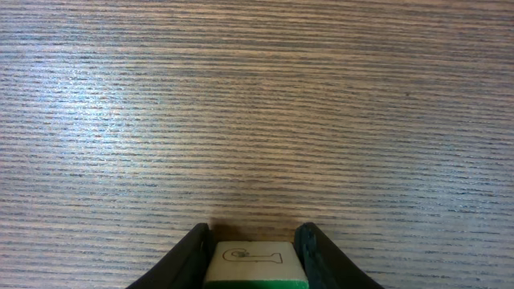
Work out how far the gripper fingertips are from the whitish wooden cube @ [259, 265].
1.7 centimetres

